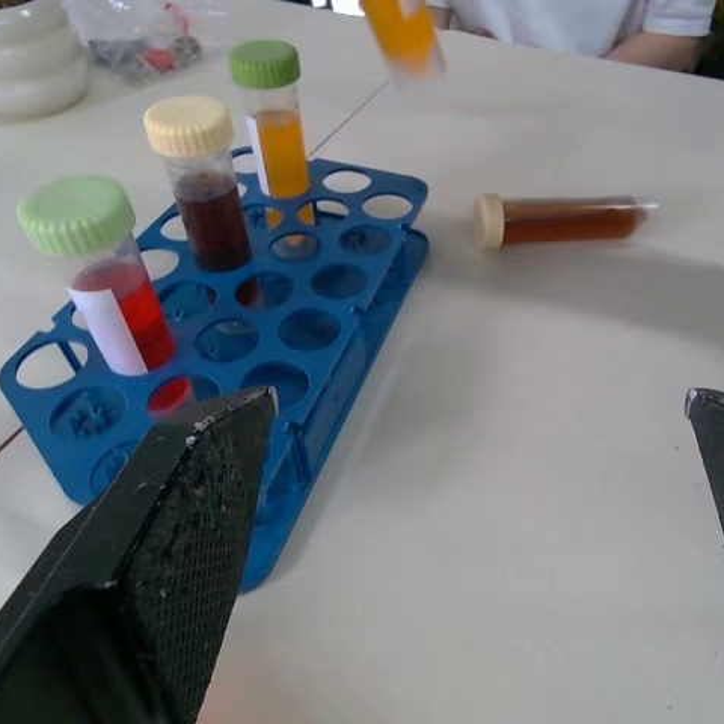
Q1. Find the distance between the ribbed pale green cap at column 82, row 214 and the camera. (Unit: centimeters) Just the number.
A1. 20.0

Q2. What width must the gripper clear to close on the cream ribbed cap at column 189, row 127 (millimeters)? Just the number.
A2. 34

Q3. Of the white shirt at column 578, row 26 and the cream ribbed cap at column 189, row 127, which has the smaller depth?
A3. cream ribbed cap

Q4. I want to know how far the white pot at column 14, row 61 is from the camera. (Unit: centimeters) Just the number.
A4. 45.2

